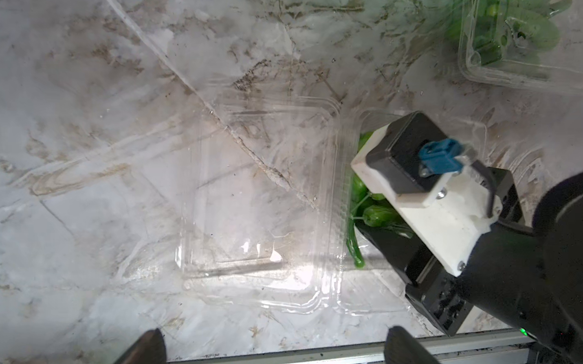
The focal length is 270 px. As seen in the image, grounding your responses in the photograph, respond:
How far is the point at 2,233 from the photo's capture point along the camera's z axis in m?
0.210

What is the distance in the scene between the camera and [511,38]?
271 millimetres

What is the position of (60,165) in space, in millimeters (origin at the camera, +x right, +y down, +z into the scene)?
(-191, -13, 216)

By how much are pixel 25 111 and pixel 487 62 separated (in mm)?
400

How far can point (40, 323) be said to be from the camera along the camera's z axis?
0.734 ft

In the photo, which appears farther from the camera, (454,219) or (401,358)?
(454,219)

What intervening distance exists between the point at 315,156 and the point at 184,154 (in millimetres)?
124

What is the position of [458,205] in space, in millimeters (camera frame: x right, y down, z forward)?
(104, 14, 178)

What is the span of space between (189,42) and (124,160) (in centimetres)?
11.0

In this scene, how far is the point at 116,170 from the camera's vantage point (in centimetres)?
22.8

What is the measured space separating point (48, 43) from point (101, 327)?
0.227 meters

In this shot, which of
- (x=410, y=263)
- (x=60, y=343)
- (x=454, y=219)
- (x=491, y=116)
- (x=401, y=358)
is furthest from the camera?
(x=491, y=116)

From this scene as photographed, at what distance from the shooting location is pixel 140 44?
0.222m

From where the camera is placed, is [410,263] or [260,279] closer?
[410,263]

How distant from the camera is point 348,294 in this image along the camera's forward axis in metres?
0.303

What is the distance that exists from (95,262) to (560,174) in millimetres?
535

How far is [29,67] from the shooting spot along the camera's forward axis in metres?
0.203

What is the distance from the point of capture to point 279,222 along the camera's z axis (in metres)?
0.272

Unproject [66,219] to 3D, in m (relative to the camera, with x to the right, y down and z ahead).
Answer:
(-0.191, 0.030, 0.221)

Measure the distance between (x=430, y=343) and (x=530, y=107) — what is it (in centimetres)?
29.1

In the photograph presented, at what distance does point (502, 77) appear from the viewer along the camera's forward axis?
28.5 cm

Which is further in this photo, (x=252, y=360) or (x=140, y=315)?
(x=252, y=360)

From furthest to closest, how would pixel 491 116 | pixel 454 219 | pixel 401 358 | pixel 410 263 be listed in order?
pixel 491 116
pixel 410 263
pixel 454 219
pixel 401 358
